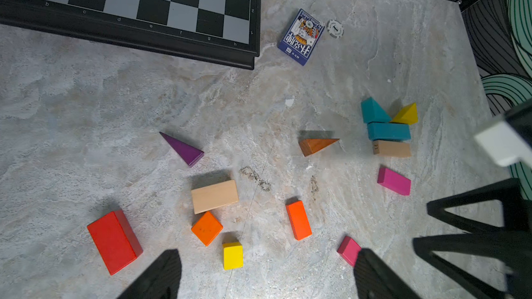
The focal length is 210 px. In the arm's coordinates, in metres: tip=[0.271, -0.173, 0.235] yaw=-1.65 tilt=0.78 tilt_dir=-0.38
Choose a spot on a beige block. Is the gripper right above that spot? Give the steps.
Beige block: at (213, 196)
Spot straight below the gripper: (221, 218)
Gap right in the image ~ -0.014 m
Gap up in the image ~ 0.028 m
Image right, in the arm's axes = (cos(yaw), sin(yaw)) = (cos(-1.65), sin(-1.65)) = (-0.079, -0.997)
Image up, in the arm's axes = (-sin(yaw), cos(yaw)) = (0.997, -0.079)
Move = gap right * image right + gap up * image up = -0.014 * (-0.079, -0.997) + 0.028 * (0.997, -0.079) = (0.029, 0.012) m
Goal = tip + move = (0.271, -0.173) + (0.029, 0.012) = (0.300, -0.161) m
Distance to move = sqrt(0.029**2 + 0.012**2) = 0.031 m
Lined up (within 0.02 m)? 0.031 >= 0.02, so no
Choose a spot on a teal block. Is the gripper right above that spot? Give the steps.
Teal block: at (387, 131)
Spot straight below the gripper: (221, 218)
Gap right in the image ~ 0.303 m
Gap up in the image ~ 0.140 m
Image right, in the arm's axes = (cos(yaw), sin(yaw)) = (cos(-1.65), sin(-1.65)) = (-0.079, -0.997)
Image up, in the arm's axes = (-sin(yaw), cos(yaw)) = (0.997, -0.079)
Move = gap right * image right + gap up * image up = 0.303 * (-0.079, -0.997) + 0.140 * (0.997, -0.079) = (0.116, -0.313) m
Goal = tip + move = (0.271, -0.173) + (0.116, -0.313) = (0.387, -0.486) m
Distance to move = sqrt(0.116**2 + (-0.313)**2) = 0.334 m
Lined up (within 0.02 m)? 0.334 >= 0.02, so no
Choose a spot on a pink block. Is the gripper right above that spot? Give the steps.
Pink block: at (398, 183)
Spot straight below the gripper: (221, 218)
Gap right in the image ~ 0.314 m
Gap up in the image ~ 0.050 m
Image right, in the arm's axes = (cos(yaw), sin(yaw)) = (cos(-1.65), sin(-1.65)) = (-0.079, -0.997)
Image up, in the arm's axes = (-sin(yaw), cos(yaw)) = (0.997, -0.079)
Move = gap right * image right + gap up * image up = 0.314 * (-0.079, -0.997) + 0.050 * (0.997, -0.079) = (0.025, -0.317) m
Goal = tip + move = (0.271, -0.173) + (0.025, -0.317) = (0.296, -0.490) m
Distance to move = sqrt(0.025**2 + (-0.317)**2) = 0.318 m
Lined up (within 0.02 m)? 0.318 >= 0.02, so no
